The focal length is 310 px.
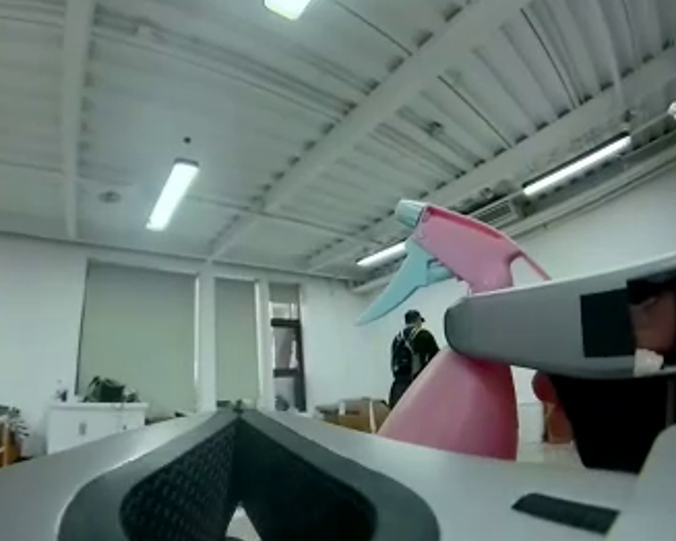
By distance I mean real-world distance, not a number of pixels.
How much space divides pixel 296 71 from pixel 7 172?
2733 mm

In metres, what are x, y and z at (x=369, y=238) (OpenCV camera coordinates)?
(0.420, -0.425, 4.288)

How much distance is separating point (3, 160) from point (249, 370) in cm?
406.3

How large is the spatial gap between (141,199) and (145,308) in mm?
1573

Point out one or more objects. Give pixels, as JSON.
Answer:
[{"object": "bottle", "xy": [470, 380]}]

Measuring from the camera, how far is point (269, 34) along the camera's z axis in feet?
4.91

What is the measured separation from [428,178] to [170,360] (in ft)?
12.40

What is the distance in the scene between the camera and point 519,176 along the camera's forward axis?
3605mm

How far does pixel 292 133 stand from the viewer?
7.738 ft

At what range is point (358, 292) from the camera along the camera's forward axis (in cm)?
585.7

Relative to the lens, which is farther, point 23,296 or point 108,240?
point 108,240

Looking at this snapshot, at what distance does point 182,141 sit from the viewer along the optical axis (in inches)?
84.03

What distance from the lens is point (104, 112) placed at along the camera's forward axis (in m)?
1.62

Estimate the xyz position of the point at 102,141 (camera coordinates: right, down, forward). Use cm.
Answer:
(-180.5, -104.7, 186.5)

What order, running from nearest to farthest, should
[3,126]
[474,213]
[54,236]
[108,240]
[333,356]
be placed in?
[3,126] → [54,236] → [108,240] → [474,213] → [333,356]

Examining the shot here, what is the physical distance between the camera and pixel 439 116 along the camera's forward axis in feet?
8.12

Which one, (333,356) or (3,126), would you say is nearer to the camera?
(3,126)

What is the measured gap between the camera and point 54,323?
8.364ft
